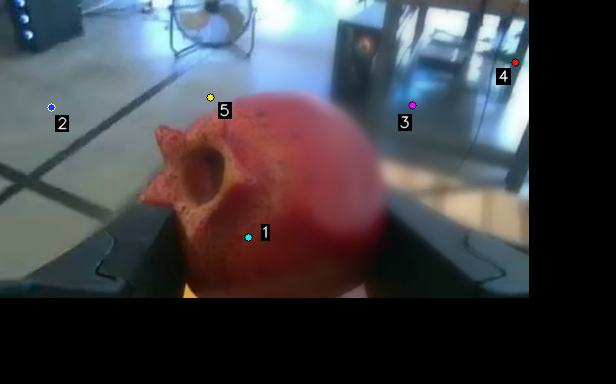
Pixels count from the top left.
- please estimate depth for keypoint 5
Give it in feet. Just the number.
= 7.9
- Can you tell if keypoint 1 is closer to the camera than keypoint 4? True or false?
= True
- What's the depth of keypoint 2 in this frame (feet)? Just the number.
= 7.6
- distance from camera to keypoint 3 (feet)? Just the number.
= 7.6
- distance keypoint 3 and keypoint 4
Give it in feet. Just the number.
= 2.6
